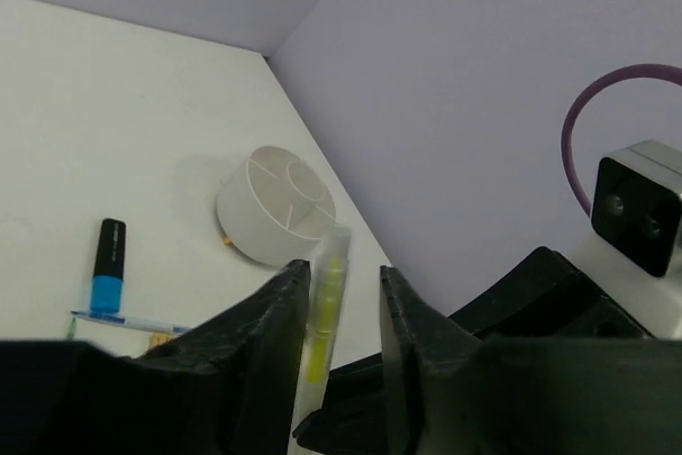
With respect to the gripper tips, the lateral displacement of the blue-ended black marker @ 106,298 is 23.3 cm left.
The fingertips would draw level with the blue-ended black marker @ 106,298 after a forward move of 12.3 cm.
